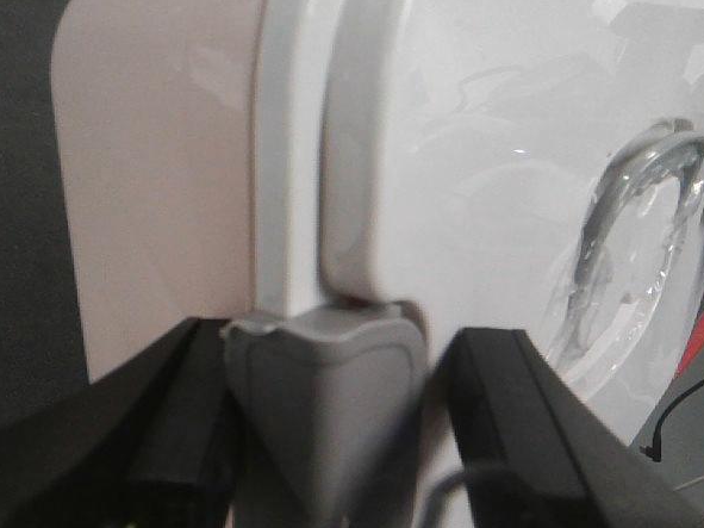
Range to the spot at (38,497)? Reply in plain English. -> Estimated at 5.8 centimeters.
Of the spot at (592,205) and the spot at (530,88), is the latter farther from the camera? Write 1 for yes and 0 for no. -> 0
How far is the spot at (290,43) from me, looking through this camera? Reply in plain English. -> About 7.8 centimeters.
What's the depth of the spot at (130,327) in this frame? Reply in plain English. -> Estimated at 12.9 centimeters.
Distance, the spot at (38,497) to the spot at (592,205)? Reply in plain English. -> About 14.4 centimeters apart.
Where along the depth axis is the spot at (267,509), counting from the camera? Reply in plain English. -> The spot at (267,509) sits about 10.3 centimeters away.
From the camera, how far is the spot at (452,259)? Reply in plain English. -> It's roughly 11.1 centimeters from the lens.
